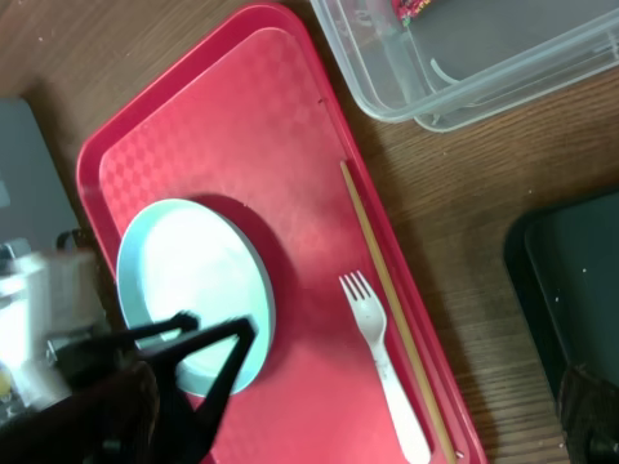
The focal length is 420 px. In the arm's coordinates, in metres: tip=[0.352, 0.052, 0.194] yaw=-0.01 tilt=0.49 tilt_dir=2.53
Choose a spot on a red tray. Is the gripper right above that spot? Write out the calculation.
Red tray: at (230, 139)
Where the gripper would land: (481, 239)
Offset right in the picture ~ -0.207 m
Offset up in the picture ~ 0.070 m
Picture right, in the arm's axes = (cos(yaw), sin(yaw)) = (cos(-0.01), sin(-0.01)) = (1.000, -0.010)
Picture up, in the arm's axes = (-sin(yaw), cos(yaw)) = (0.010, 1.000)
Move = offset right * picture right + offset up * picture up = -0.207 * (1.000, -0.010) + 0.070 * (0.010, 1.000) = (-0.206, 0.072) m
Target = tip + move = (0.352, 0.052) + (-0.206, 0.072) = (0.146, 0.124) m
Length of the move = sqrt((-0.206)**2 + 0.072**2) = 0.218 m
Lined up (within 0.02 m)? 0.218 >= 0.02, so no
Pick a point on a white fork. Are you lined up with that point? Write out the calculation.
White fork: at (368, 309)
Where the gripper would land: (481, 239)
Offset right in the picture ~ -0.078 m
Offset up in the picture ~ -0.059 m
Picture right, in the arm's axes = (cos(yaw), sin(yaw)) = (cos(-0.01), sin(-0.01)) = (1.000, -0.010)
Picture up, in the arm's axes = (-sin(yaw), cos(yaw)) = (0.010, 1.000)
Move = offset right * picture right + offset up * picture up = -0.078 * (1.000, -0.010) + (-0.059) * (0.010, 1.000) = (-0.079, -0.058) m
Target = tip + move = (0.352, 0.052) + (-0.079, -0.058) = (0.273, -0.006) m
Length of the move = sqrt((-0.079)**2 + (-0.058)**2) = 0.098 m
Lined up (within 0.02 m)? 0.098 >= 0.02, so no
